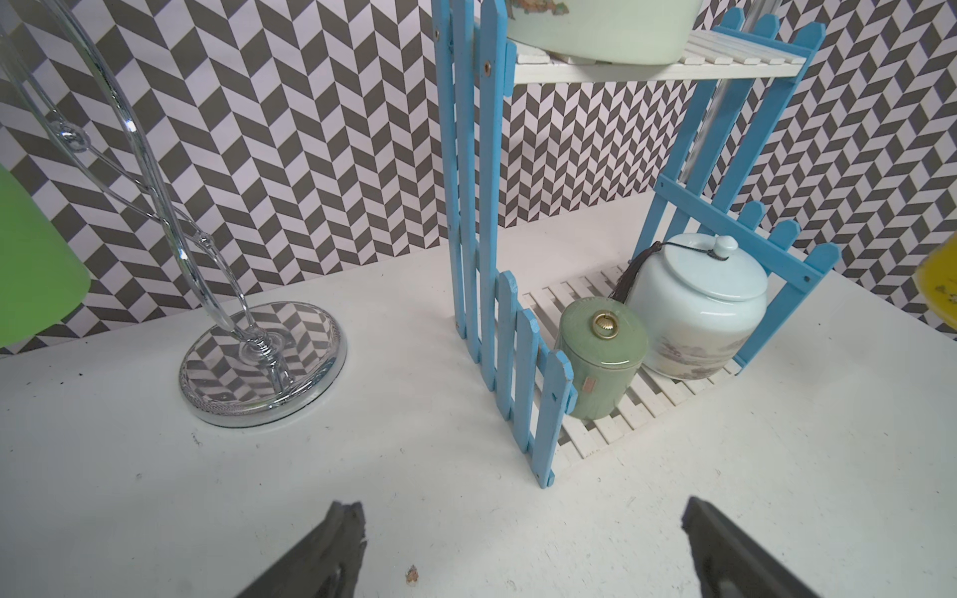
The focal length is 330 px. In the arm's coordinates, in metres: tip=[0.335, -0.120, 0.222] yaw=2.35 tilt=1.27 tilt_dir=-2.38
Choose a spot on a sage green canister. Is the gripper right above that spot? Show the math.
Sage green canister: at (600, 363)
Spot straight below the gripper: below the image
Offset right in the image ≈ 0.088 m
Offset up in the image ≈ 0.152 m
Image right, in the arm's axes = (cos(yaw), sin(yaw)) = (cos(2.35), sin(2.35)) = (-0.703, 0.711)
Image up, in the arm's axes = (-sin(yaw), cos(yaw)) = (-0.711, -0.703)
Move = offset right × image right + offset up × image up = 0.088 × (-0.703, 0.711) + 0.152 × (-0.711, -0.703) = (-0.170, -0.044) m
Target = tip + move = (0.335, -0.120) + (-0.170, -0.044) = (0.165, -0.164) m
Length of the move = √((-0.170)² + (-0.044)²) = 0.176 m
Lined up (within 0.02 m)? 0.176 ≥ 0.02, so no
